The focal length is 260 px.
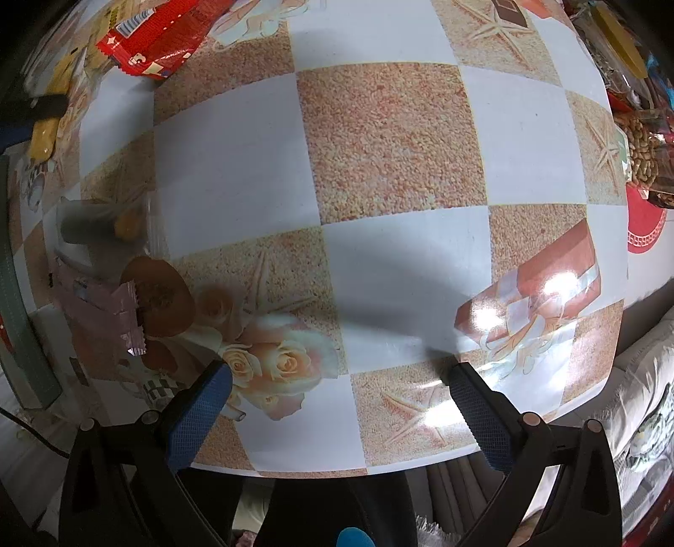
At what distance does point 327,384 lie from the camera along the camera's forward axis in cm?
12.1

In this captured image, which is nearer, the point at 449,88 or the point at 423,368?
the point at 449,88

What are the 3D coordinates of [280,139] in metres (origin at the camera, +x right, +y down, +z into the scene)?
(-0.022, -0.057, 0.087)

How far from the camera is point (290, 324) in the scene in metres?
0.111

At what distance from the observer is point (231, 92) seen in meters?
0.078

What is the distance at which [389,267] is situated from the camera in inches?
4.06

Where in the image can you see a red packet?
(155, 38)

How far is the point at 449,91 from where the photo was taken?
7.9 cm

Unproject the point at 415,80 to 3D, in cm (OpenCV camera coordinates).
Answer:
(3.1, -8.4, 7.8)

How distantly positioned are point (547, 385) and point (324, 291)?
16.6 cm

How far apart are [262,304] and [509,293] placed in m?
0.116

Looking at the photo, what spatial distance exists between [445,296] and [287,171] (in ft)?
0.273

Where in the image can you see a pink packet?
(98, 303)

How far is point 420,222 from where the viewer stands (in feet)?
0.321

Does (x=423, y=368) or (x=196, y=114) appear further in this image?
(x=423, y=368)

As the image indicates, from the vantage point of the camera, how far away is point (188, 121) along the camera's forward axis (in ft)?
0.267

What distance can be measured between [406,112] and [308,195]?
52mm

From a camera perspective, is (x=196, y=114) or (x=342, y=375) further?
(x=342, y=375)

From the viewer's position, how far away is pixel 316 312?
0.109 m
